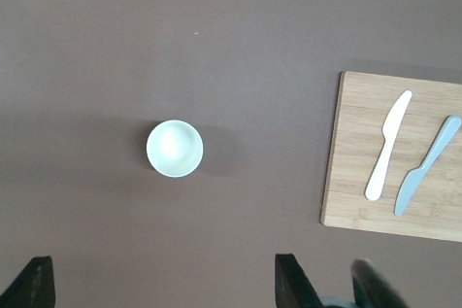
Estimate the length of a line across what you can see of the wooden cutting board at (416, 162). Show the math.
Real span ~ 23.4 cm
Opposite edges: (408, 234), (426, 81)
Span in pixels = sqrt((426 - 408)**2 + (234 - 81)**2) = 154 px
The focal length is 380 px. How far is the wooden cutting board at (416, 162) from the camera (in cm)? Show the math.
Distance = focal length * real span / span in pixels = 380 * 23.4 / 154 = 57.7 cm
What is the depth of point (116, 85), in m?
0.58
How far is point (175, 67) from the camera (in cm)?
58.1
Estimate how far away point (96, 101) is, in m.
0.59
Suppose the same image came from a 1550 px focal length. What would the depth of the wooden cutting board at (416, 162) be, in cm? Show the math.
Distance = focal length * real span / span in pixels = 1550 * 23.4 / 154 = 235.5 cm
